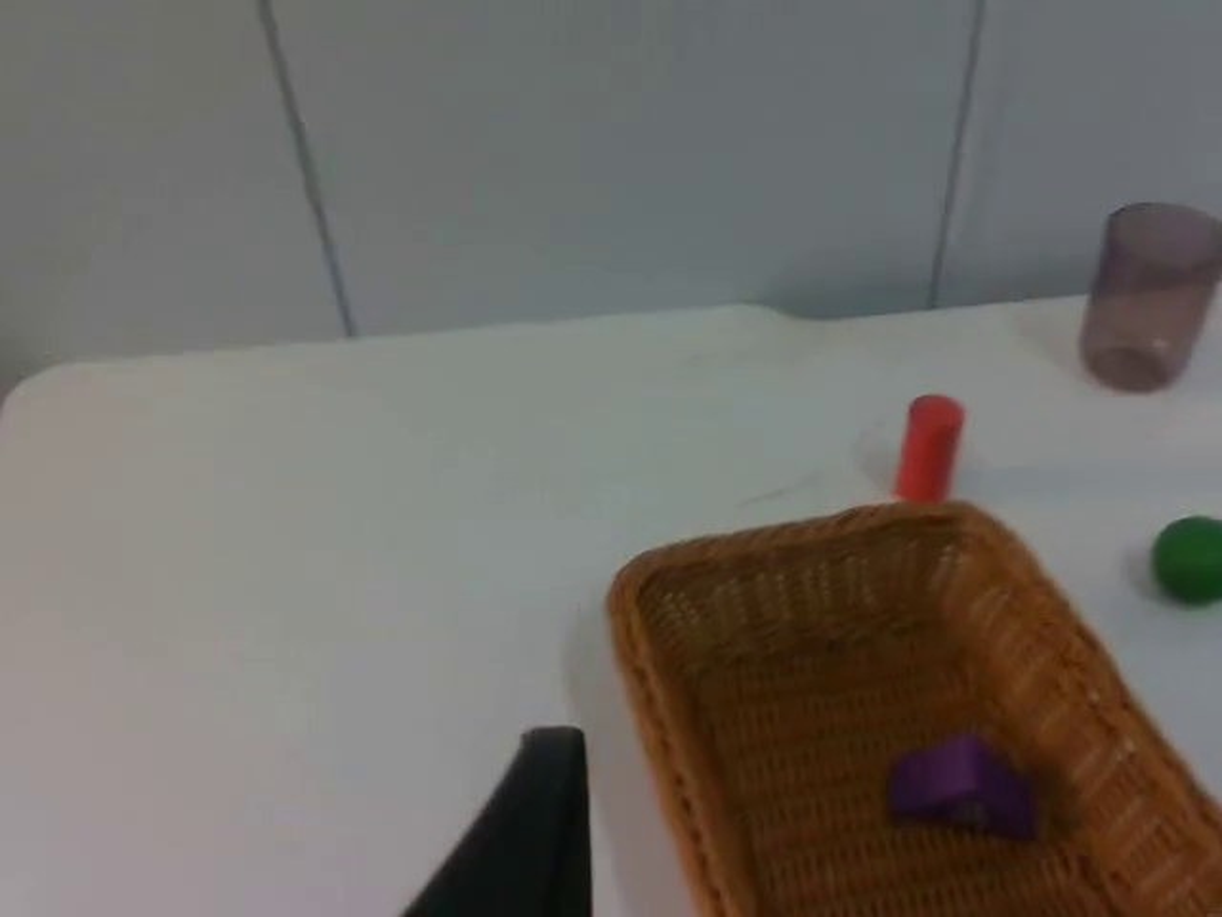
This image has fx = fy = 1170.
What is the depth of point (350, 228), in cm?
76.8
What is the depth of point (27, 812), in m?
0.533
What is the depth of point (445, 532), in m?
0.663
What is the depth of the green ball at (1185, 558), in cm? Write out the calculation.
Actual size: about 4.4 cm
Endpoints: (1185, 518), (1185, 604)
Apparent size = 604 - 518 = 86 px
Depth = focal length * actual size / apparent size = 1170 * 4.4 / 86 = 59.9 cm
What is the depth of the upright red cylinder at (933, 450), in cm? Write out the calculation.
Actual size: about 2.8 cm
Endpoints: (902, 444), (955, 454)
Apparent size = sqrt((955 - 902)^2 + (454 - 444)^2) = 54 px
Depth = focal length * actual size / apparent size = 1170 * 2.8 / 54 = 60.7 cm
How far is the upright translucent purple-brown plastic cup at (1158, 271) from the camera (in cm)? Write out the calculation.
Actual size: about 11.3 cm
Endpoints: (1130, 391), (1174, 205)
Apparent size = sqrt((1174 - 1130)^2 + (391 - 205)^2) = 191 px
Depth = focal length * actual size / apparent size = 1170 * 11.3 / 191 = 69.2 cm
